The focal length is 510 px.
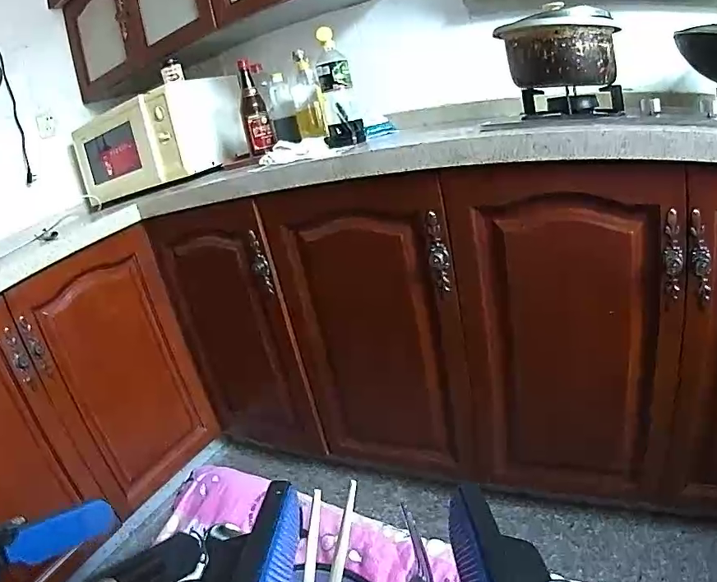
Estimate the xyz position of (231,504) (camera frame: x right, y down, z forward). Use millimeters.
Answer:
(-118, 192, 425)

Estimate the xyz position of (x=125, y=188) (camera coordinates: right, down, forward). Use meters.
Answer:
(-0.719, -0.339, 1.447)

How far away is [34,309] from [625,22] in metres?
1.51

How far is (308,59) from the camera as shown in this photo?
1.24 m

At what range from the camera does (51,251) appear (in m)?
0.99

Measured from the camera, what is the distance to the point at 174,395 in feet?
4.28

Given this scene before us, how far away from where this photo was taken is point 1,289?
2.890 feet

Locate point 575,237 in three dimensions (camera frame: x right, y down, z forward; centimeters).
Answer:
(33.8, -9.3, 74.9)

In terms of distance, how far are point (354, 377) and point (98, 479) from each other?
0.69 metres

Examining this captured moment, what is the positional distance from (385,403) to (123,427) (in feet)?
2.19

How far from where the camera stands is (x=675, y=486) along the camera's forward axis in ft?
2.64

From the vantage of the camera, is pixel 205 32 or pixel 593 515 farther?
pixel 205 32

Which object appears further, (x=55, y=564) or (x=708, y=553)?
(x=55, y=564)

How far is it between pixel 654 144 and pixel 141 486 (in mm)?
1361

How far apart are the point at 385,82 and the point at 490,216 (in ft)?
2.41

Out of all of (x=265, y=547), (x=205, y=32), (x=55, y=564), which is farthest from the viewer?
(x=205, y=32)

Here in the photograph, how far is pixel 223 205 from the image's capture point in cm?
107.2

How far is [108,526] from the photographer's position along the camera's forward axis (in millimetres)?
204

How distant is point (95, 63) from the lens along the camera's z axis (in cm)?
146.4

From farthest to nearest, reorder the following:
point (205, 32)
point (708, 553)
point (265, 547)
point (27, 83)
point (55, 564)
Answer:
point (27, 83) > point (205, 32) > point (55, 564) > point (708, 553) > point (265, 547)

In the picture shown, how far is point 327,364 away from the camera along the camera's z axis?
1122 mm

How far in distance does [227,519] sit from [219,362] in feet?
3.04
